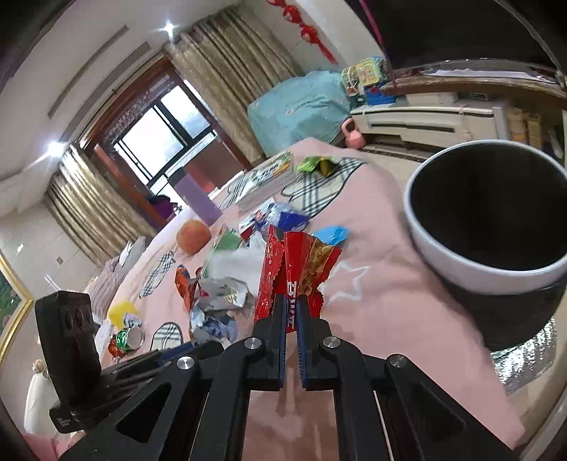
Give me the range from the camera to the round bin at <457, 262>. Answer in cm.
11.0

